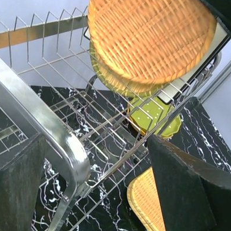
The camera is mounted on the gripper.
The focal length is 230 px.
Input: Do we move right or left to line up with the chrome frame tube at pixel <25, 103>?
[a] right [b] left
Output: [b] left
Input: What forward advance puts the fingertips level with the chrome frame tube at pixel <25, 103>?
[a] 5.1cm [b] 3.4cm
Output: [a] 5.1cm
